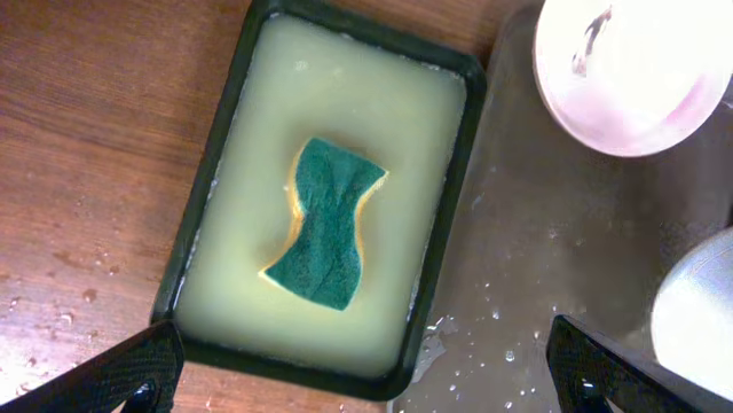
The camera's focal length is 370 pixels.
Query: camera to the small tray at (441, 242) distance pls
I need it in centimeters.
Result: 32.4 centimeters
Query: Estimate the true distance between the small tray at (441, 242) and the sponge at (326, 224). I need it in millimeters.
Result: 102 millimeters
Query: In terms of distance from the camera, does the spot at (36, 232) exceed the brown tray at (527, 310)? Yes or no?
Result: no
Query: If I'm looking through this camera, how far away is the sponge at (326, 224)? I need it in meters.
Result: 0.296 meters
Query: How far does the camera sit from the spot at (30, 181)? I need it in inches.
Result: 10.8 inches
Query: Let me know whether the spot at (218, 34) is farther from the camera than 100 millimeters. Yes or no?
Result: yes
